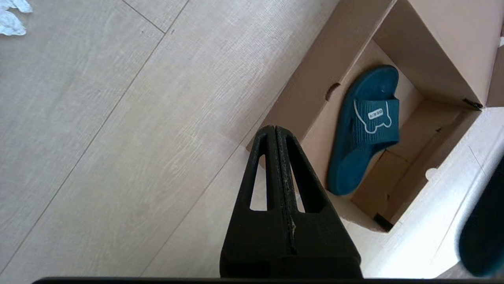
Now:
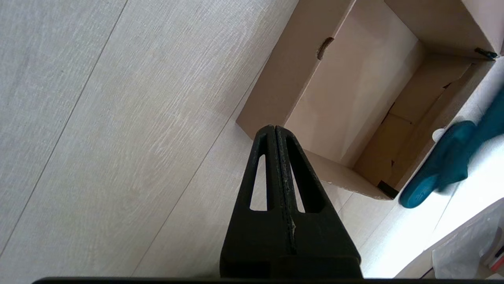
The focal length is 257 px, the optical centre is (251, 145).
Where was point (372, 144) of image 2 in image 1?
[369, 177]
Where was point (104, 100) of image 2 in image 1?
[131, 119]
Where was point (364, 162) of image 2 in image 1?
[361, 194]
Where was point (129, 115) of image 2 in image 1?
[151, 134]
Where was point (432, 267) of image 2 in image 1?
out of view
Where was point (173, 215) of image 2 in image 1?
[178, 231]
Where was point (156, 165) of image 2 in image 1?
[169, 181]
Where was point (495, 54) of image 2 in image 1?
[481, 105]
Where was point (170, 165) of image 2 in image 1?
[181, 183]
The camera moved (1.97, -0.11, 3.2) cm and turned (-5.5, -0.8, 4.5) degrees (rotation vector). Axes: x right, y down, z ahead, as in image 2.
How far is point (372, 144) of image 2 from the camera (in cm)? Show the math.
Match in image 1: (369, 177)
Lens distortion: small
Corrected for the turn = (369, 177) rotated by (5.5, 0.8, -4.5) degrees = (374, 143)
Disparity in x = 374 − 372 = 2 px, too small to triangulate
Estimated depth ≈ 55.2 cm
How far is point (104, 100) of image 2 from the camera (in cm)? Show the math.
Match in image 1: (131, 119)
Lens distortion: small
Corrected for the turn = (131, 119) rotated by (5.5, 0.8, -4.5) degrees = (131, 104)
Disparity in x = 131 − 104 = 27 px
Pixels from centre = 131 − 251 = -120 px
Depth = (focal length × move right − pixels from centre × move ahead) ÷ disparity = (257 × 1.97 − (-120) × 3.2) ÷ 27 = (506.29 − (-384)) ÷ 27 = 890.29 ÷ 27 = 33.0 cm
